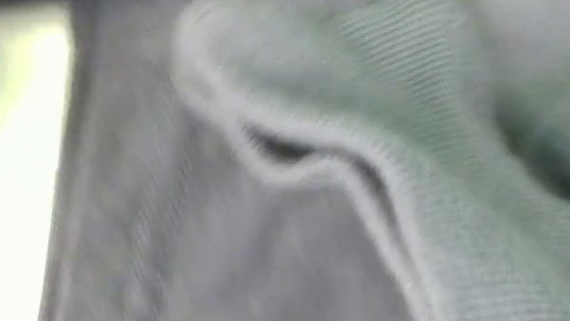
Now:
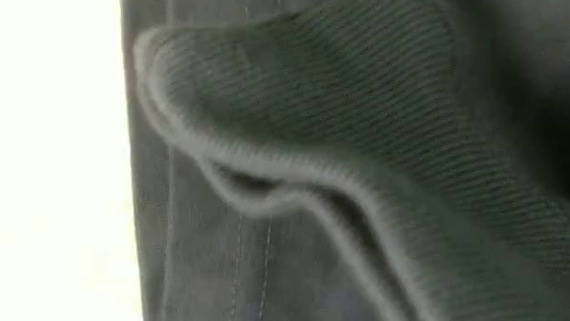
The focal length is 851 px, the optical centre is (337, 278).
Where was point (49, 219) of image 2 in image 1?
out of view
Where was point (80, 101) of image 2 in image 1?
out of view
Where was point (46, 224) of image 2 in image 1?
out of view
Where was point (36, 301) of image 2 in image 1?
out of view
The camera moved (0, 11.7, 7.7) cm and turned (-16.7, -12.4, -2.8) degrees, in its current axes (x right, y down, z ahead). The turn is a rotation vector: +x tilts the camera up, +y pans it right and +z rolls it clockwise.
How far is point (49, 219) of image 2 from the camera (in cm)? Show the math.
Same point in image 1: out of view, so can't triangulate
Depth ≈ 17.8 cm
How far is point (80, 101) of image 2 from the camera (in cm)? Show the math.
Same point in image 1: out of view, so can't triangulate
Depth ≈ 16.8 cm
